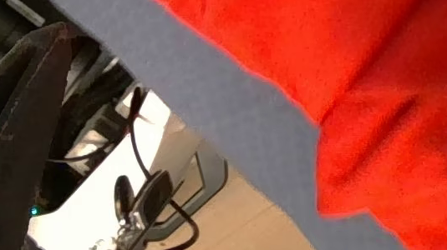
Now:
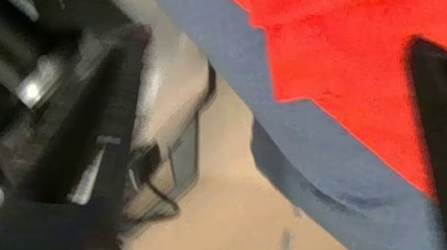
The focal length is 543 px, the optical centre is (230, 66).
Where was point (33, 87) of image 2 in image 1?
hidden
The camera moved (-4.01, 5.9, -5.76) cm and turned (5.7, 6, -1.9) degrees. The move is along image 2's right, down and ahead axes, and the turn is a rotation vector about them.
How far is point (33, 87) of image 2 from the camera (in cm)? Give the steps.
Same point in image 1: hidden, so can't triangulate
Estimated depth ~ 66.9 cm
